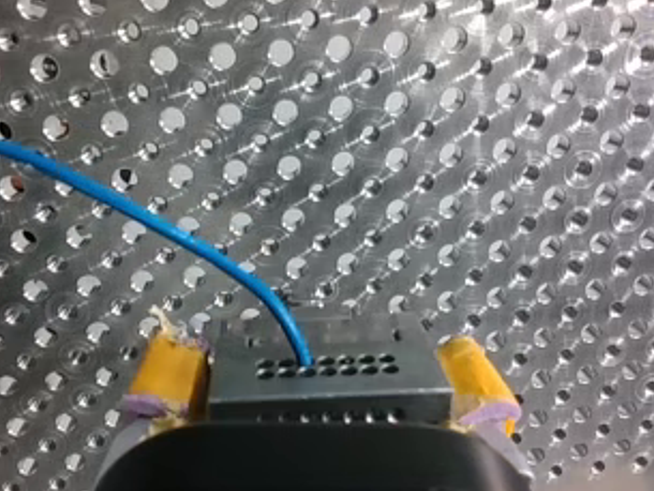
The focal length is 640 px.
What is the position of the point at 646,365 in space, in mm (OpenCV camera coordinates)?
(138, 52, 284)

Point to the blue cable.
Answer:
(121,204)

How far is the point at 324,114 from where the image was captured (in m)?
0.233

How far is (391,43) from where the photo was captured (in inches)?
8.95

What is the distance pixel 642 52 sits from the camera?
237 millimetres

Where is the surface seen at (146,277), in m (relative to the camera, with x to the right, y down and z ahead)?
(-0.069, 0.012, 0.247)

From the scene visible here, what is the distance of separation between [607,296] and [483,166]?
80 millimetres

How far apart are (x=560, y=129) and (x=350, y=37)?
8.6 centimetres

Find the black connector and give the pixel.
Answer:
(329, 374)

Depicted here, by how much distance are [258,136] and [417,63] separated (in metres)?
0.062

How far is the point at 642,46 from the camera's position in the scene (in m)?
0.236

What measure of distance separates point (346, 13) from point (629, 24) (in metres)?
0.101

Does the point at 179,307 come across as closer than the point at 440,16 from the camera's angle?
No

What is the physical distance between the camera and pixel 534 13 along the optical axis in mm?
229

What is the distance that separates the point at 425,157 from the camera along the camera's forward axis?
0.242 metres

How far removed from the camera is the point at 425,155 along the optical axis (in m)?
0.242

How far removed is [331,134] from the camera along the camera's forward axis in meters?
0.235

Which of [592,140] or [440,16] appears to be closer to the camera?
[440,16]
